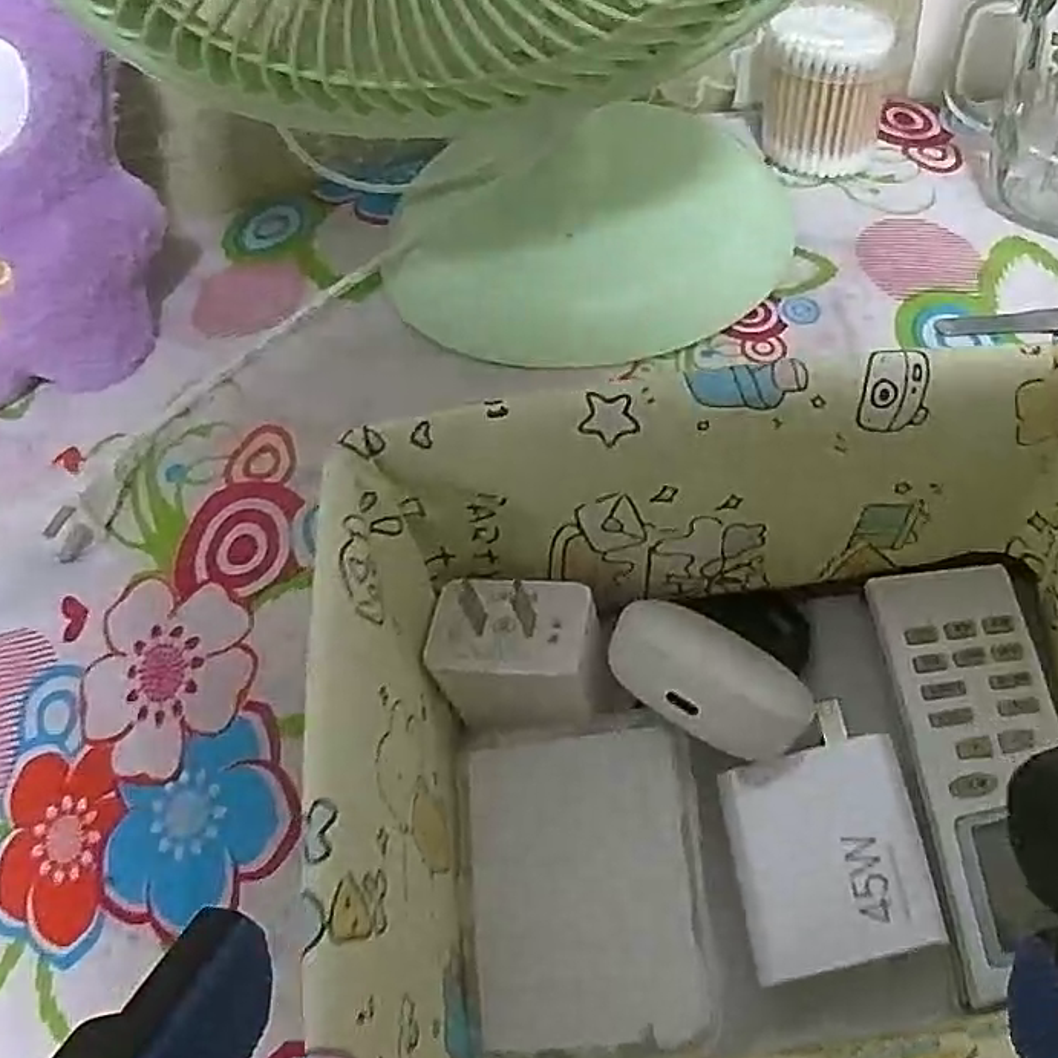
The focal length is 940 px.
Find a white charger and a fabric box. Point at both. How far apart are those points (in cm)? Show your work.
White charger: at (832, 868), depth ≈ 21.4 cm
Fabric box: at (891, 461), depth ≈ 22.2 cm
Difference in the image plane ≈ 9.9 cm
Depth difference = 22.2 - 21.4 = 0.8 cm
Total distance = √(difference in the image plane² + depth difference²) = √(9.9² + 0.8²) = 9.9 cm
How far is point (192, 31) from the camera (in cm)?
17.4
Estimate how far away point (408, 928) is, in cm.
18.0
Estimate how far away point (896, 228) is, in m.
0.370
